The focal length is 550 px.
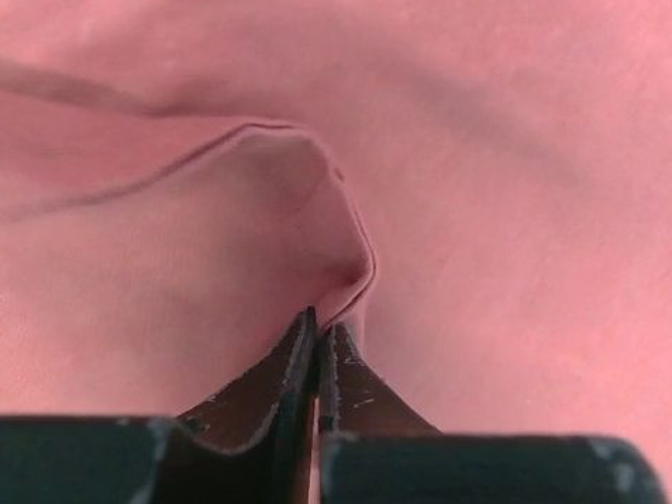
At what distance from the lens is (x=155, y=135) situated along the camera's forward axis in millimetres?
132

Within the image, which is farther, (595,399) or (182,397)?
(595,399)

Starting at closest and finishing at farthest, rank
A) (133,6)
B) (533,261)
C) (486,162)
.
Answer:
(133,6) → (486,162) → (533,261)

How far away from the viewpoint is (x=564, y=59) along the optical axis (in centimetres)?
16.2

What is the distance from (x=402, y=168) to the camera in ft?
0.525

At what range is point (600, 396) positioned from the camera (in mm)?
230

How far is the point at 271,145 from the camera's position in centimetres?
14.3

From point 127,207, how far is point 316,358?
2.43 inches

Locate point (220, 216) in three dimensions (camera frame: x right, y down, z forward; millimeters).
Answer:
(-30, -9, 146)

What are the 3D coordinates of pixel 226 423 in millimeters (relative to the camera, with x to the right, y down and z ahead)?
(-15, 24, 77)

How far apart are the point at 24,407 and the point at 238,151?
0.092m

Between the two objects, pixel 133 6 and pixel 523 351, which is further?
pixel 523 351

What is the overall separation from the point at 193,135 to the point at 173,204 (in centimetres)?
1.9

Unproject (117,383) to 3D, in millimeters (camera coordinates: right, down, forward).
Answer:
(-62, 37, 156)

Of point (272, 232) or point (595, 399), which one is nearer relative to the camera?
point (272, 232)

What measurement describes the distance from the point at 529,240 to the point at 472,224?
0.024m

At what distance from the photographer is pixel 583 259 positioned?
196 millimetres

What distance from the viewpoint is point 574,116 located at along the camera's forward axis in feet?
0.562

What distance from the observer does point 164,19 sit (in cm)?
12.7

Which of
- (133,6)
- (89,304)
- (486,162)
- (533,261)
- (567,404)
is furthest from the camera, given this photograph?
(567,404)

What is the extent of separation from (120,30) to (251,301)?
0.252 ft

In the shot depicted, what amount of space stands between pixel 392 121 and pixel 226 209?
2.03 inches

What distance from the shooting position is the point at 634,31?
166 millimetres
